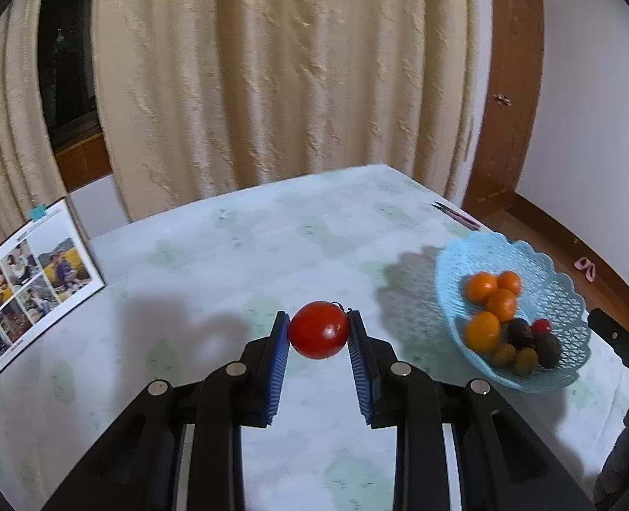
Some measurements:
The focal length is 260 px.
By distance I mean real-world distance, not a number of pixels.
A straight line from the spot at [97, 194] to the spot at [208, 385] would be 747 millimeters long.
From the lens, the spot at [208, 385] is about 67 millimeters away.
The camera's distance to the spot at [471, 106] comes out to 744 millimeters.
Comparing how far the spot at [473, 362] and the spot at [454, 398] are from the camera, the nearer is the spot at [454, 398].
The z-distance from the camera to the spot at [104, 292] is 285 millimeters.
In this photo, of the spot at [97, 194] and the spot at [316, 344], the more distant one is the spot at [97, 194].
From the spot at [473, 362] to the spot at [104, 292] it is 441 millimeters.
